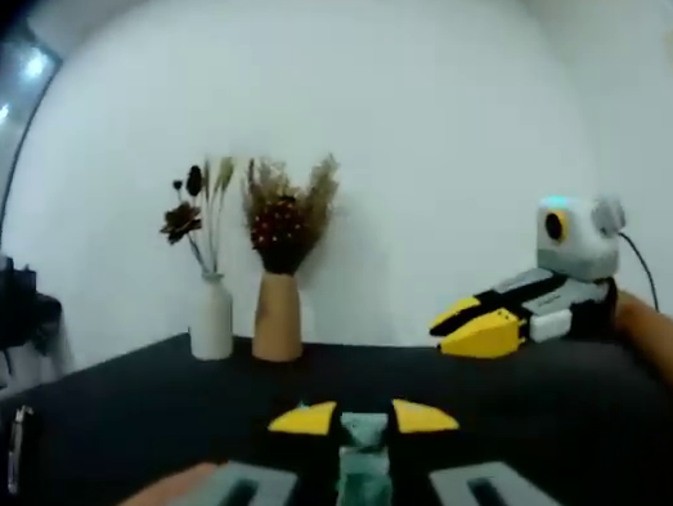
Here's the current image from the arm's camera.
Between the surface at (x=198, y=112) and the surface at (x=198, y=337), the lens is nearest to the surface at (x=198, y=337).
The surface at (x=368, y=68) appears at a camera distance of 24 inches.
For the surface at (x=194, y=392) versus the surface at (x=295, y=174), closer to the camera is the surface at (x=194, y=392).
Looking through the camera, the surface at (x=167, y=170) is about 23 inches away.
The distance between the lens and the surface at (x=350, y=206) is 23 inches.
